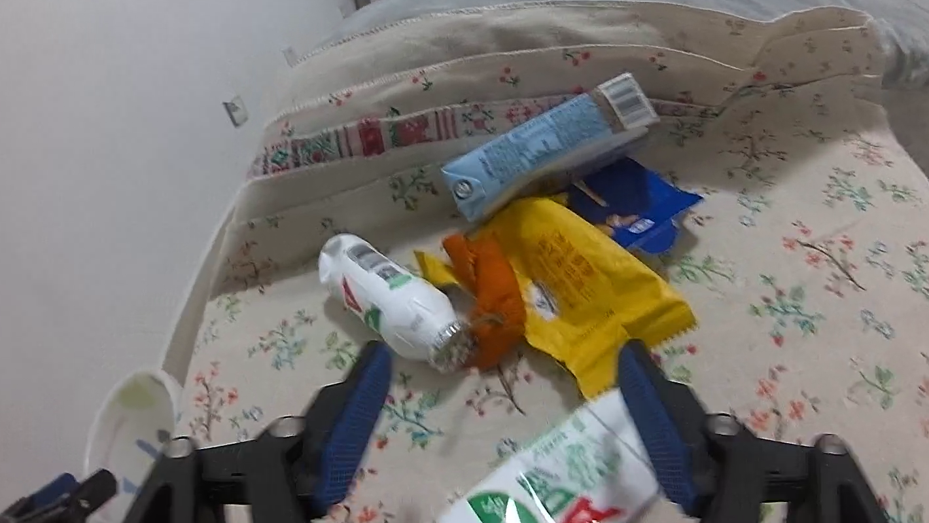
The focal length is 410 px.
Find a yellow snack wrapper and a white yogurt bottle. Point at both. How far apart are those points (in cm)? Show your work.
Yellow snack wrapper: at (588, 294), depth ~ 17.9 cm
White yogurt bottle: at (417, 321), depth ~ 18.2 cm
Difference across the image ~ 7.9 cm
Depth difference = 18.2 - 17.9 = 0.3 cm
Straight-line distance = sqrt(difference across the image**2 + depth difference**2) = sqrt(7.9**2 + 0.3**2) = 7.9 cm
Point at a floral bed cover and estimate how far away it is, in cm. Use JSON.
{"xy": [850, 309], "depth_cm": 15.7}
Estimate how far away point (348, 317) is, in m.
0.24
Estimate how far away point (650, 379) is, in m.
0.09
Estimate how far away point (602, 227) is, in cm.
21.6
